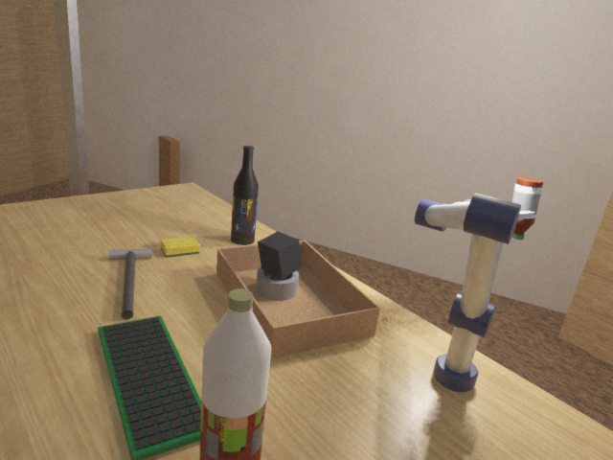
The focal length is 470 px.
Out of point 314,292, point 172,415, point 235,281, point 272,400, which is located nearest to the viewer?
point 172,415

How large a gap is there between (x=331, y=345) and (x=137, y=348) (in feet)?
1.319

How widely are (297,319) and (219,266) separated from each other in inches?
10.63

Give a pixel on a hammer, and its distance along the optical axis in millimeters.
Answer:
(129,275), 1163 millimeters

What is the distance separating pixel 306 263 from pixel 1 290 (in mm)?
754

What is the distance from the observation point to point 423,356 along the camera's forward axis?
1.028 metres

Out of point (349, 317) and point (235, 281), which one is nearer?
point (349, 317)

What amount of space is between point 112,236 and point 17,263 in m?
0.269

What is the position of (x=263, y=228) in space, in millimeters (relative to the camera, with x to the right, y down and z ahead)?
(-145, -5, 1603)

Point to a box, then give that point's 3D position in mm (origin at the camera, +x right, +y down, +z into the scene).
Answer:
(280,254), at (-64, 59, 1134)

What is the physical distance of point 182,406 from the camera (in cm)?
79.5

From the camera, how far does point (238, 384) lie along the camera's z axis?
583mm

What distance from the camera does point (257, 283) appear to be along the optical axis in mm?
1192

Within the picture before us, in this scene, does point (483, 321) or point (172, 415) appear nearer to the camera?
point (172, 415)

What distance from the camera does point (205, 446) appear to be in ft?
2.092

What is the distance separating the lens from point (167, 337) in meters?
0.964

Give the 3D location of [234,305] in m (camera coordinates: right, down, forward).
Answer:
(-0.088, 0.092, 0.574)

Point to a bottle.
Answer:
[244,201]

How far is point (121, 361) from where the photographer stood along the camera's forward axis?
882mm

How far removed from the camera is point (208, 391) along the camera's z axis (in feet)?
1.973
